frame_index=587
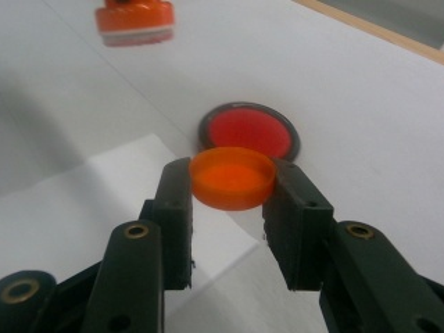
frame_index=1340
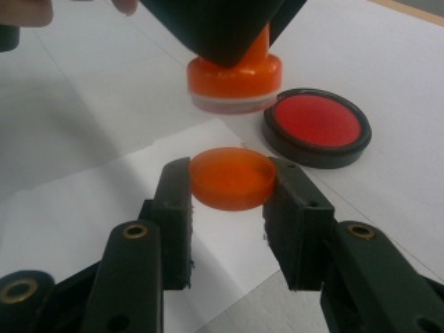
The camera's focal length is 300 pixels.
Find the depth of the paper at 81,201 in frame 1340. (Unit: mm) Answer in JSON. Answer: {"result_mm": 156}
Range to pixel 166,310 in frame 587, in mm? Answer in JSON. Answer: {"result_mm": 133}
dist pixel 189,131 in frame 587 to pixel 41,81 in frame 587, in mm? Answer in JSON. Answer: {"result_mm": 132}
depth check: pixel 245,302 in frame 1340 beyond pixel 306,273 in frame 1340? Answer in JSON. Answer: {"result": true}
